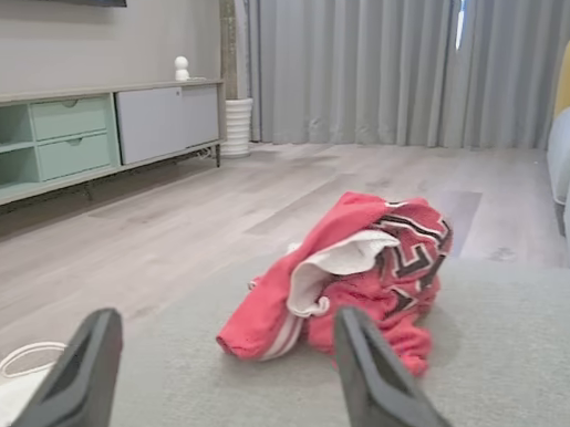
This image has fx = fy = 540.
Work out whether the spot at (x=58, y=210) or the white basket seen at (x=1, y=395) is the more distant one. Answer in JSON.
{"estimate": "spot at (x=58, y=210)"}

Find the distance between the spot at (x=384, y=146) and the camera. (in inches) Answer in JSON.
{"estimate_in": 150.7}

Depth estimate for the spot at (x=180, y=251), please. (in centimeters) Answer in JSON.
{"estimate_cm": 178.4}

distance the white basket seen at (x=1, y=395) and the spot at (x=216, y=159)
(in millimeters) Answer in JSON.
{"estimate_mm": 2707}

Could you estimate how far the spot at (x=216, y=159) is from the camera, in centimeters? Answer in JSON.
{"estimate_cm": 335.2}

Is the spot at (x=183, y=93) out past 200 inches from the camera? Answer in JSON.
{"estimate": false}

